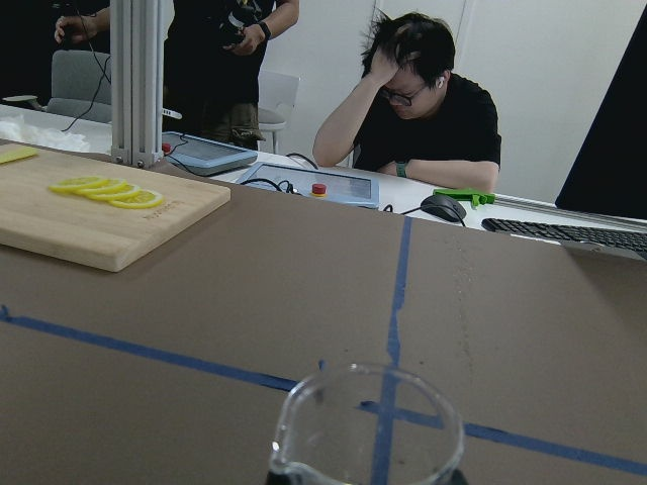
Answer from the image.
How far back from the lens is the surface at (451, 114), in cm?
128 cm.

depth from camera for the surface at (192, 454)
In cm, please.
24 cm.

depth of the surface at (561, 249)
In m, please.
0.61 m.

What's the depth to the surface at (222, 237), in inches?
20 in.

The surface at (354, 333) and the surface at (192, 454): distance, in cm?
16 cm.

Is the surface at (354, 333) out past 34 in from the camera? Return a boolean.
False

